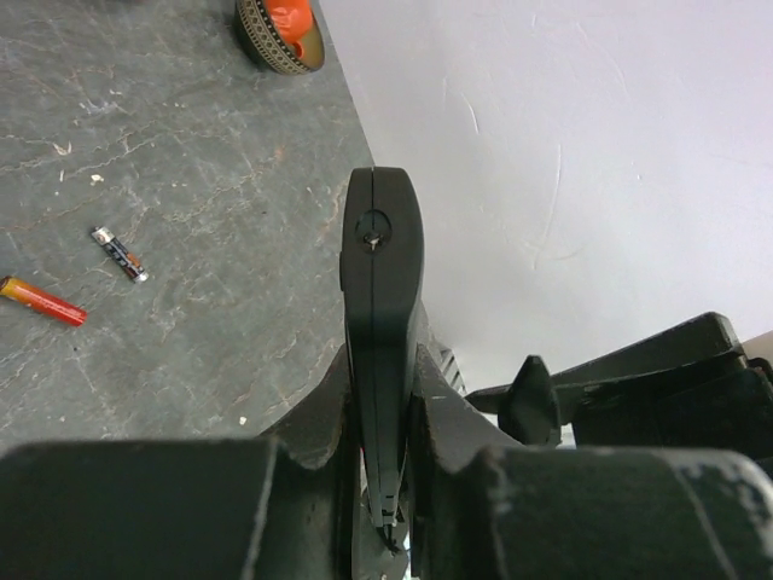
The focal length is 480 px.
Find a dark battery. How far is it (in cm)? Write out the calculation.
Location: (111, 244)
Edges: (96, 228), (144, 279)
Size in pixels = sqrt((144 - 96)^2 + (279 - 228)^2) = 70 px
True size ≈ 4.2 cm
Distance from the camera = focal length * true size / size in pixels = 480 * 4.2 / 70 = 28.8 cm
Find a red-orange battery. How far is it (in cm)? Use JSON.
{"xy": [15, 289], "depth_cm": 24.4}
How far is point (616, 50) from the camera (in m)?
0.655
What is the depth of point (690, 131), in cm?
65.4
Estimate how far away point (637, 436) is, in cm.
23.3
